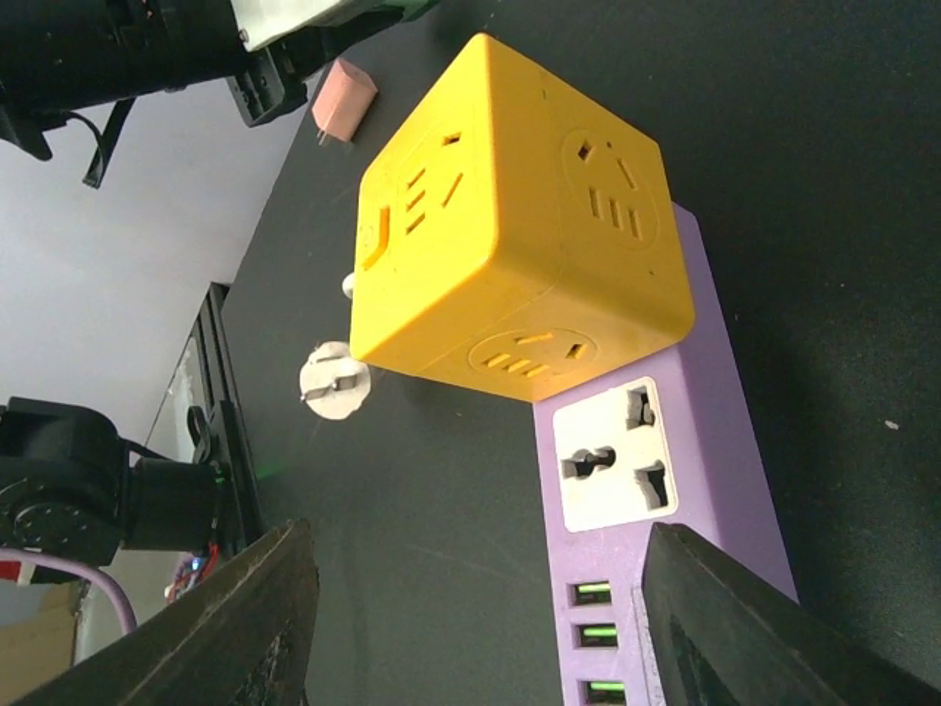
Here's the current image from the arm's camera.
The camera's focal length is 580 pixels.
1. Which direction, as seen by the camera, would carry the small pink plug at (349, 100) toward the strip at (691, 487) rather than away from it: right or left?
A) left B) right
B
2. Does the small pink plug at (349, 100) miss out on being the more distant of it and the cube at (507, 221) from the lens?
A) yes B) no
B
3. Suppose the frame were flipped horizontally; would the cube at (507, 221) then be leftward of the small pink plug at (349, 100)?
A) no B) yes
B
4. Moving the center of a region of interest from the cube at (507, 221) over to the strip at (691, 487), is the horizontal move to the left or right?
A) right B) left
A
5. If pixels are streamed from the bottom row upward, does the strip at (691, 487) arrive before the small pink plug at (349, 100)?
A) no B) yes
B
